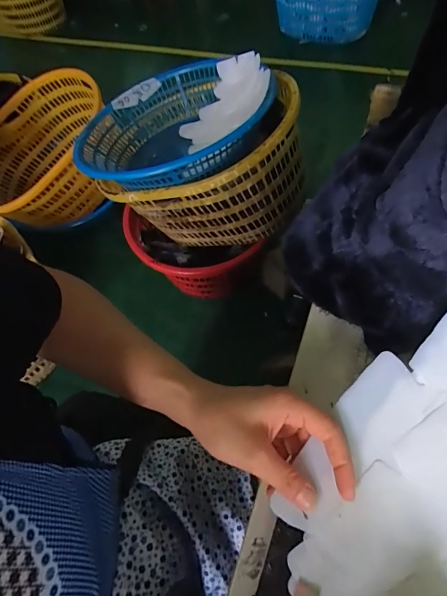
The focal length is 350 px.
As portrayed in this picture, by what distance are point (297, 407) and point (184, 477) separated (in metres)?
0.24

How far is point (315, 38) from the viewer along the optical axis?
191.6 centimetres

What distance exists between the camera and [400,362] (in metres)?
0.29

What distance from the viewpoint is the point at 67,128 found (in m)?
1.62

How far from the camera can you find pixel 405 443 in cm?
27.8

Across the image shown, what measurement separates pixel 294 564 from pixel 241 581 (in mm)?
60

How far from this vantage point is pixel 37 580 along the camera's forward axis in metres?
0.22

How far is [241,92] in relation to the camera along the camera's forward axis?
3.117 feet

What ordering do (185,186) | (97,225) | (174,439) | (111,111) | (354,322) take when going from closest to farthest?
(354,322) → (174,439) → (185,186) → (111,111) → (97,225)

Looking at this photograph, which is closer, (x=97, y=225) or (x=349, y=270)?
(x=349, y=270)

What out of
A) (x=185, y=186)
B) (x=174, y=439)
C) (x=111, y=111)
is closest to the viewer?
(x=174, y=439)

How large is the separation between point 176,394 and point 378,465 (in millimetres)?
168

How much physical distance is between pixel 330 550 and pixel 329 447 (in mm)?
68

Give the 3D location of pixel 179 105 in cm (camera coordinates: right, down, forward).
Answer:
(-15.0, -67.1, 117.3)

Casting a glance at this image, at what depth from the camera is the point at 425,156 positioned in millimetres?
292

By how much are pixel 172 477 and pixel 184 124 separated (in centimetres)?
104.4

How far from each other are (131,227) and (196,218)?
0.27 meters

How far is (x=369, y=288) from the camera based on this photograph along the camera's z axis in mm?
335

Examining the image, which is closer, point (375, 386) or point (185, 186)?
point (375, 386)

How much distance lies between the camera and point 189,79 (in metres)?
1.09

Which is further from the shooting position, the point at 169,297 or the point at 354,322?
the point at 169,297

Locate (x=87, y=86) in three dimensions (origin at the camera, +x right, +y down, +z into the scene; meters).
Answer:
(-0.578, -0.912, 1.470)

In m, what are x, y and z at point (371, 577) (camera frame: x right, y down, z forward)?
(0.106, 0.194, 0.266)
